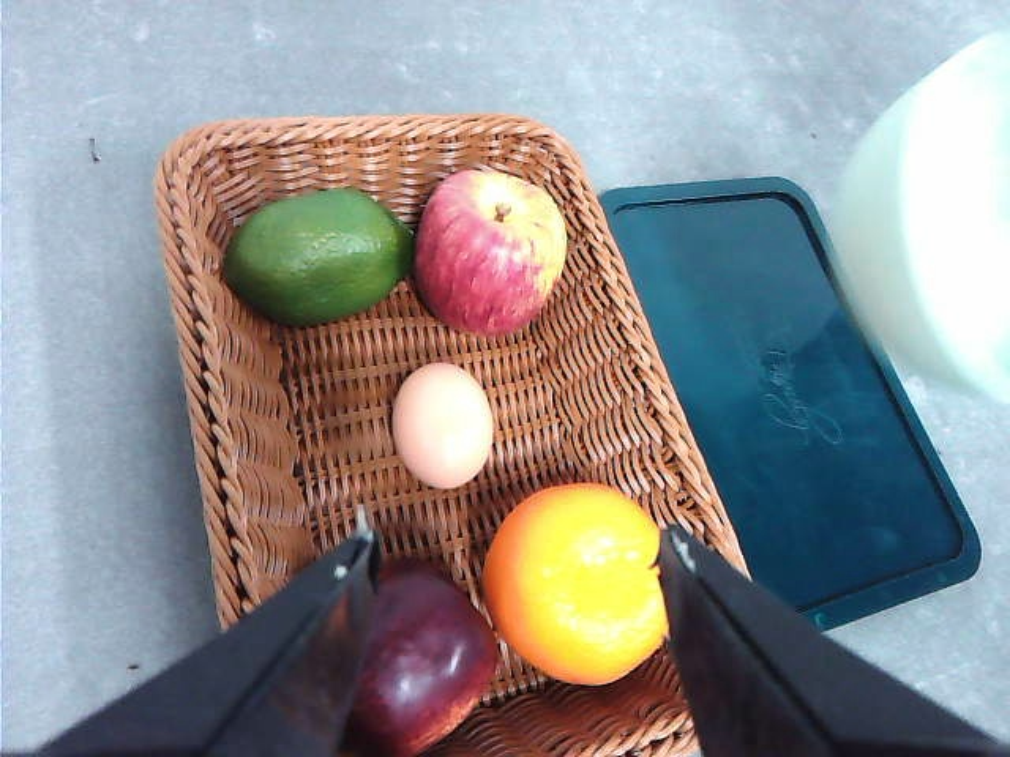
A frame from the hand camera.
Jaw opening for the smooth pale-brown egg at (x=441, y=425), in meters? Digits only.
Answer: 0.043
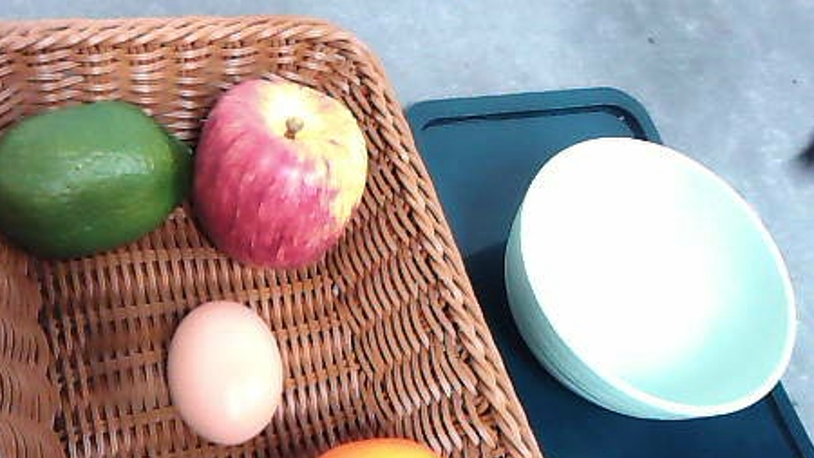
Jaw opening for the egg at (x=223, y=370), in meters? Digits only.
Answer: 0.043
